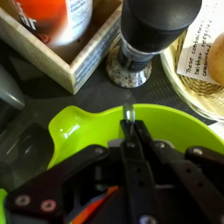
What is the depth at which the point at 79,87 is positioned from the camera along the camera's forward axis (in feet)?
0.928

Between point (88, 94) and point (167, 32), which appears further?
point (88, 94)

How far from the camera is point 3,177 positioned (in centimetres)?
27.2

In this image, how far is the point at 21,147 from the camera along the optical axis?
11.08 inches

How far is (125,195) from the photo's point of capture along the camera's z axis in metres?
0.087

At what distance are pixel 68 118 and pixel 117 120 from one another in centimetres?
4.5

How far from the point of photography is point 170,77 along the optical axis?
26.2 centimetres

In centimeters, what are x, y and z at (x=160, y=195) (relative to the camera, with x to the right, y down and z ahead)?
(1.9, 3.3, 9.2)

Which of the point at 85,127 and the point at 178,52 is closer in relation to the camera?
the point at 85,127

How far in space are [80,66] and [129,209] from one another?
0.568 feet

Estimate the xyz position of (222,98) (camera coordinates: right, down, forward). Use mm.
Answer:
(142, -18, 311)

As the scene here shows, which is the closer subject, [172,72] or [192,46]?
[172,72]

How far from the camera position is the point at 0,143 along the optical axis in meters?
0.280

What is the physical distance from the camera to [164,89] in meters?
0.317

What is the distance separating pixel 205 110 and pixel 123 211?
20.8 centimetres

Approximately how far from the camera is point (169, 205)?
0.088 meters
